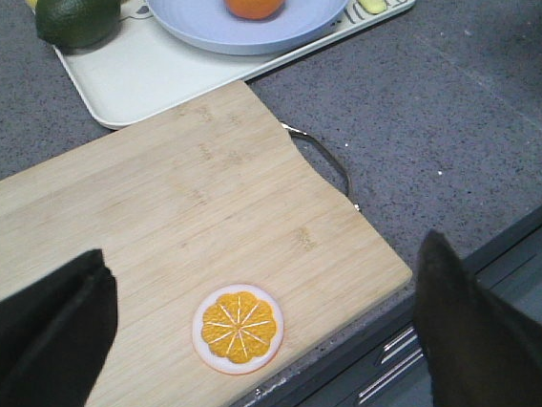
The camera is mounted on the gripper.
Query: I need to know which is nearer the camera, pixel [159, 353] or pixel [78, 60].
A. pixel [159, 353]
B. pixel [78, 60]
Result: A
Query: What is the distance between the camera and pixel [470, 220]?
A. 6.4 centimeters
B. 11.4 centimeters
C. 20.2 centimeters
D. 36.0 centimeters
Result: D
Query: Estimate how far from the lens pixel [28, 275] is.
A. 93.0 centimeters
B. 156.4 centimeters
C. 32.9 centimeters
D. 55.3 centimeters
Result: C
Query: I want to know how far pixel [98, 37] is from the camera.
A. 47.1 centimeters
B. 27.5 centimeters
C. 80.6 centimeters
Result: A
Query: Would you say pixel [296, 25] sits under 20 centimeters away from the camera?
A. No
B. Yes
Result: A
